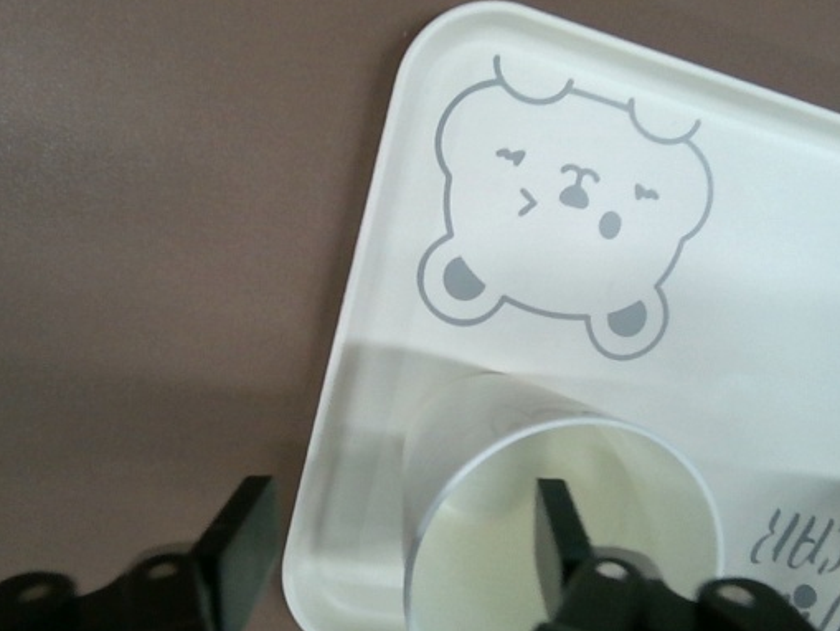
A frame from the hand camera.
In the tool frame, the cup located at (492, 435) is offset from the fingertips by 22 millimeters to the right, 28 millimeters up and 9 millimeters back.
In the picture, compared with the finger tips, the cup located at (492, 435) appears higher.
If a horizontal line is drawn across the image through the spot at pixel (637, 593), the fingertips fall above it.
